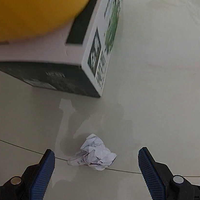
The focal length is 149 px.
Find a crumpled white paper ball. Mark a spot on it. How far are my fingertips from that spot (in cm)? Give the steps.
Where the fingertips would meet: at (99, 153), depth ≈ 12.9 cm
Crumpled white paper ball: at (95, 153), depth ≈ 23.7 cm
Forward = object depth - fingertip depth = 23.7 - 12.9 = 10.8 cm
Right of the fingertips ≈ -0.4 cm
Down from the fingertips ≈ 3.1 cm
Total distance = √(forward² + right² + down²) = √(10.8² + (-0.4)² + 3.1²) = 11.2 cm
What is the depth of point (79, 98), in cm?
25.3
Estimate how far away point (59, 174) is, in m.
0.245
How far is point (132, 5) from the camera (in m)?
0.259
